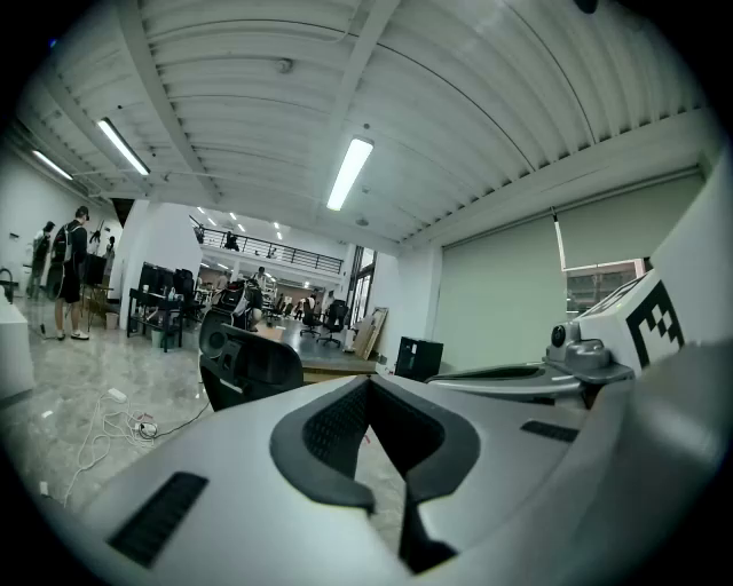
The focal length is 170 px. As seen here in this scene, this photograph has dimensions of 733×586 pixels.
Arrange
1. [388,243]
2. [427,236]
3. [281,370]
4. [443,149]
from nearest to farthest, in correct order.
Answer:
[281,370] → [443,149] → [427,236] → [388,243]

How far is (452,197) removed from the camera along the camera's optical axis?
208.1 centimetres

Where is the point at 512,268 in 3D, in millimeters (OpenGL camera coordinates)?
(1867, 317, -1826)

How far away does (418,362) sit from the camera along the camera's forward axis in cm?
220.2

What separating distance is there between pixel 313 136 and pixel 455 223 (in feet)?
7.173

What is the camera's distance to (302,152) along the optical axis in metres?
1.634

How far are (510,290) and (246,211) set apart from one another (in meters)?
4.447

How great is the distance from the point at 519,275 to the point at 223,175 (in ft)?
14.340

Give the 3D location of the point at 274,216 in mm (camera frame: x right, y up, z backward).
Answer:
(-1770, 1456, -2909)

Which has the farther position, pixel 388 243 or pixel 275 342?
pixel 388 243

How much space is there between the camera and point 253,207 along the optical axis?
273.9 centimetres

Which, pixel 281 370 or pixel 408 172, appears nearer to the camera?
pixel 281 370

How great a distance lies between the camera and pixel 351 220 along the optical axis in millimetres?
3090

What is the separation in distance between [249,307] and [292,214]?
7.138ft

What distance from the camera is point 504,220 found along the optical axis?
1.872 meters

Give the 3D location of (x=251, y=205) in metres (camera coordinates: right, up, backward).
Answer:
(-2.197, 1.667, -2.714)

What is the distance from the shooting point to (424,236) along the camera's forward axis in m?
2.951

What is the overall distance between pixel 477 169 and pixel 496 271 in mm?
1335

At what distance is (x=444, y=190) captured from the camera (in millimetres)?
1992

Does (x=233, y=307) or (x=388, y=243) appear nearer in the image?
(x=233, y=307)

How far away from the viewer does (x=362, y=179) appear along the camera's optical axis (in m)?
2.050

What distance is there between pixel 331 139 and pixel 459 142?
1318 millimetres

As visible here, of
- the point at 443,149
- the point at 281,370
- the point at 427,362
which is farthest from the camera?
the point at 427,362
